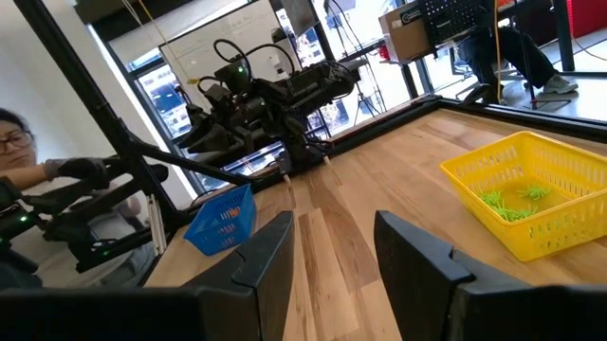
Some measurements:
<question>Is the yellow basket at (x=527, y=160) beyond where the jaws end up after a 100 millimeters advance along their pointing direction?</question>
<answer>Yes.</answer>
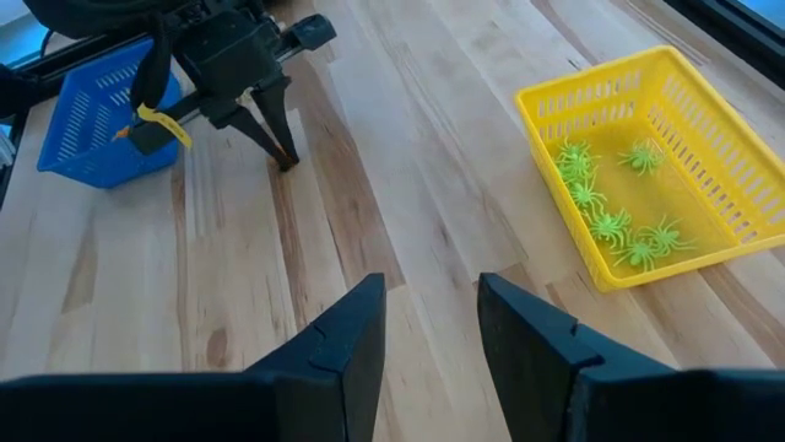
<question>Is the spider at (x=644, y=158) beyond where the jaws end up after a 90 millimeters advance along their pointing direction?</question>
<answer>Yes.</answer>
